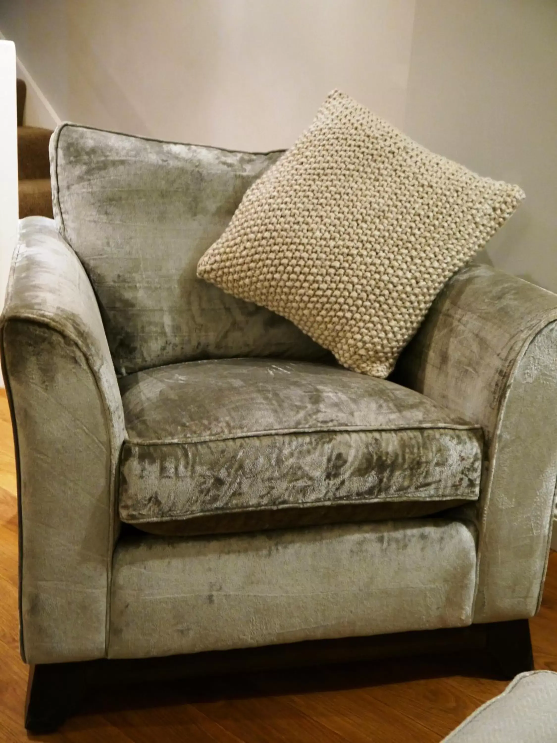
* **depth separation the chair base seen at (85, 675) to the back cushion seen at (162, 247):** 37 centimeters
* **the seat cushion seen at (286, 448) depth value:** 186 centimeters
* **distant one of pixel (518, 293), pixel (248, 104):** pixel (248, 104)
* **pixel (490, 357) depth from viewpoint:** 196 centimeters
* **the cream knitted pillow distance to camera:** 212 centimeters
* **est. distance the seat cushion seen at (286, 448) to the cream knitted pillow seen at (356, 233):** 47 centimeters
